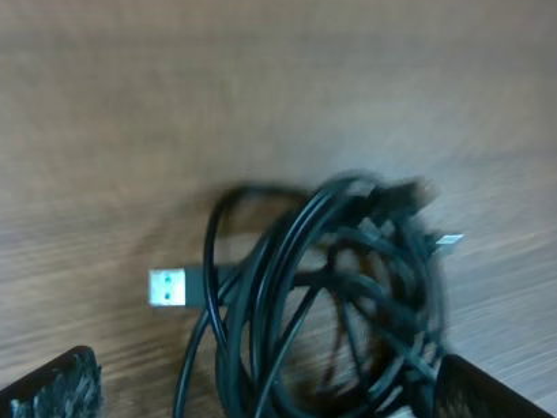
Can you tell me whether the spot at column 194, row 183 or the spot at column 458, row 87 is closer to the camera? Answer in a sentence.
The spot at column 194, row 183 is closer.
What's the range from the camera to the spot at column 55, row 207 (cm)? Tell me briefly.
Maybe 14.9 cm.
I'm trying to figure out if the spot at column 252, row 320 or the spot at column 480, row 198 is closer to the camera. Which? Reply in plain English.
The spot at column 252, row 320, by the look of it.
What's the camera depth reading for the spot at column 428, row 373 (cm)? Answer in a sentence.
Its depth is about 18.9 cm.
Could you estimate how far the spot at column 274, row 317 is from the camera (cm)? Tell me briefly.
Looks like 15.2 cm.
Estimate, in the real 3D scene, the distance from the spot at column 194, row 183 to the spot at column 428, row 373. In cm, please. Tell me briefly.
Around 12.8 cm, point to point.
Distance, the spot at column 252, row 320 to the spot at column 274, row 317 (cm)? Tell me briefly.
roughly 0.8 cm
